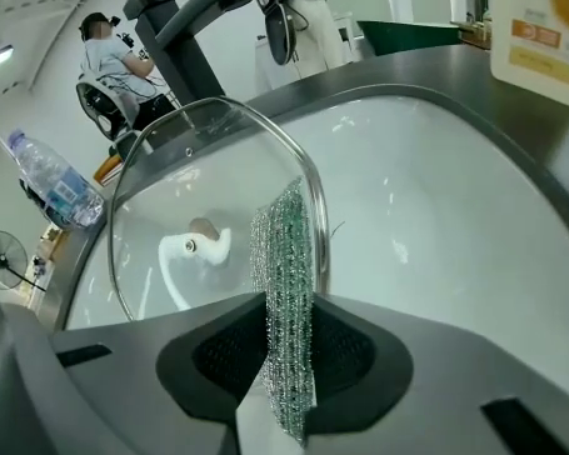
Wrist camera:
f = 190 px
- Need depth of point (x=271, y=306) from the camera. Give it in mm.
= 98
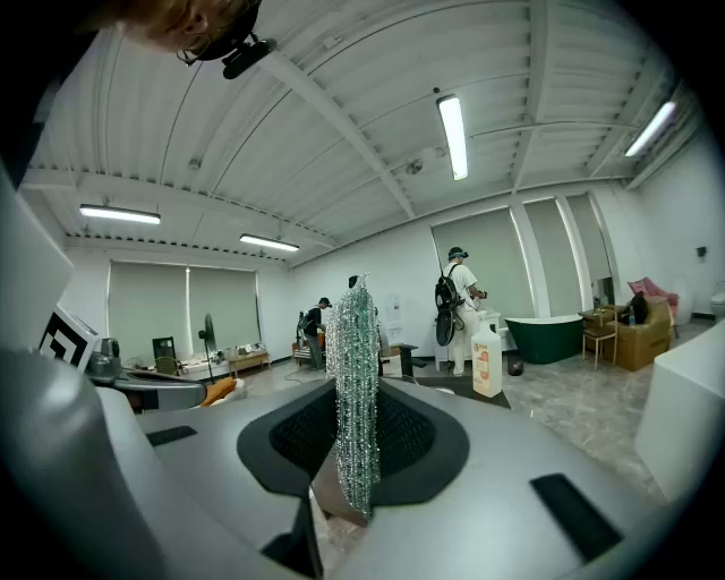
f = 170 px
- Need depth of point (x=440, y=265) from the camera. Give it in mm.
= 2984
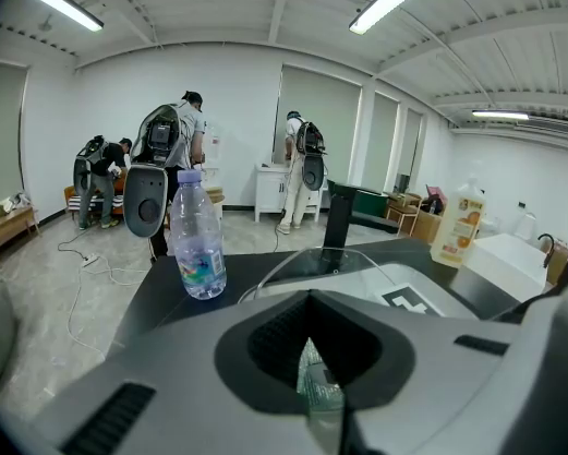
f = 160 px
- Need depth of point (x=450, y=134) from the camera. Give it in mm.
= 2650
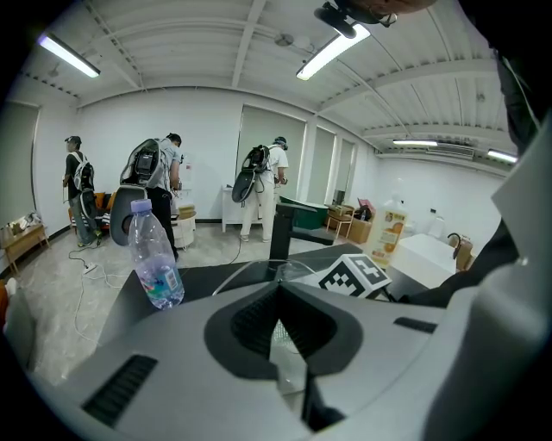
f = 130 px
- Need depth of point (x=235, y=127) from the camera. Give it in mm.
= 2166
